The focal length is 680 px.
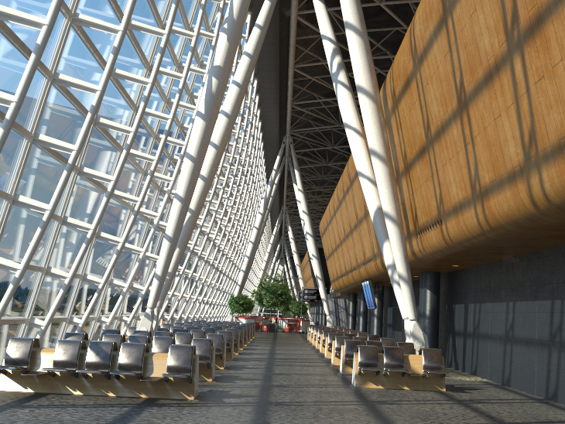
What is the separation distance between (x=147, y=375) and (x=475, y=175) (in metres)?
6.76

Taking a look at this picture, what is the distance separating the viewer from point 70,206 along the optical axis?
14816mm

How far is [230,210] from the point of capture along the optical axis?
36.2m

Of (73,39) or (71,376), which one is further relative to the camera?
(73,39)

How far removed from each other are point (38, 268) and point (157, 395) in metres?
4.43

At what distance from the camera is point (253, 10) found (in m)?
29.3

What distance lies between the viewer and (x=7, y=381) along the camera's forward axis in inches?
434

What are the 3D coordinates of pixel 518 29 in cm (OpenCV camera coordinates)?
(320, -245, 955)

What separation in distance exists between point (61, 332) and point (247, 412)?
843 centimetres

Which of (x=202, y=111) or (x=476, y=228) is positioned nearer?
(x=476, y=228)

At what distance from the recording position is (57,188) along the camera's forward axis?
38.3ft

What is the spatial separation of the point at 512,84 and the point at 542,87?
961 millimetres

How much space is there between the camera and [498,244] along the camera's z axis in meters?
13.7

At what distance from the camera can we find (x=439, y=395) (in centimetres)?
1324

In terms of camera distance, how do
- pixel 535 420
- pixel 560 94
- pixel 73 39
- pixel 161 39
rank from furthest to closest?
pixel 161 39 > pixel 73 39 > pixel 535 420 > pixel 560 94

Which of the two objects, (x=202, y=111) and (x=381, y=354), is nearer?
(x=381, y=354)

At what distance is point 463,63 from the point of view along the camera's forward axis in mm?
12026

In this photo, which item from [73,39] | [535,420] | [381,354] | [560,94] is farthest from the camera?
[381,354]

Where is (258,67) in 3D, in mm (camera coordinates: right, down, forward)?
(-1234, -7413, 35942)

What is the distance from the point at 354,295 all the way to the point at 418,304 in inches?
765

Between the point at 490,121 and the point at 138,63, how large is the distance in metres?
9.11

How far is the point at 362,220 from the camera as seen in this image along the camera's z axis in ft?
88.9

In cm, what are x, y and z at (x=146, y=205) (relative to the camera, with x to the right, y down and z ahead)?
(-433, -20, 2173)
